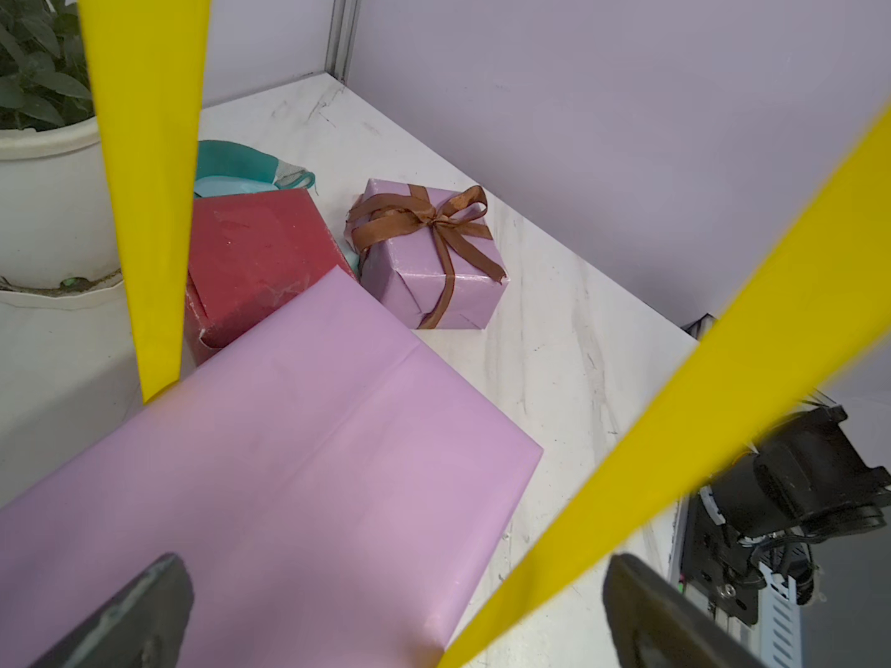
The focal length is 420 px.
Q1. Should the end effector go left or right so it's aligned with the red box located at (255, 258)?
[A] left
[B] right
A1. [A] left

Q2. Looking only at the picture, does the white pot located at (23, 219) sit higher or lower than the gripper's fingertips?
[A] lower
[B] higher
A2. [B] higher

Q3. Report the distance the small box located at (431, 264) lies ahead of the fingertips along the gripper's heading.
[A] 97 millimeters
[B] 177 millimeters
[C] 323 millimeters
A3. [C] 323 millimeters

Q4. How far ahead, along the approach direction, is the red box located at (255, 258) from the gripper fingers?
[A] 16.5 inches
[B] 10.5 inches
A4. [B] 10.5 inches

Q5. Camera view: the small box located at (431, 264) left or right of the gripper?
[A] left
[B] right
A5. [B] right

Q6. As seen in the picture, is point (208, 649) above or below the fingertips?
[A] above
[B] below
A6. [B] below

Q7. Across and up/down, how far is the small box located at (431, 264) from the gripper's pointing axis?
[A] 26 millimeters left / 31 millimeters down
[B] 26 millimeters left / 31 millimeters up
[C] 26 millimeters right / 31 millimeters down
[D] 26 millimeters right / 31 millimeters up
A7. [C] 26 millimeters right / 31 millimeters down

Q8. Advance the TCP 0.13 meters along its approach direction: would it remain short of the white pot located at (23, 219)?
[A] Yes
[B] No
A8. [A] Yes

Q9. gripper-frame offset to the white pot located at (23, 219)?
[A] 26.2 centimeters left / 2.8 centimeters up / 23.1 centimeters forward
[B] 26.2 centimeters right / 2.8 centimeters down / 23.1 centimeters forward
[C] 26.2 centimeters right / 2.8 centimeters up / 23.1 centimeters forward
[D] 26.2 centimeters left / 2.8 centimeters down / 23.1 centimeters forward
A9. [A] 26.2 centimeters left / 2.8 centimeters up / 23.1 centimeters forward

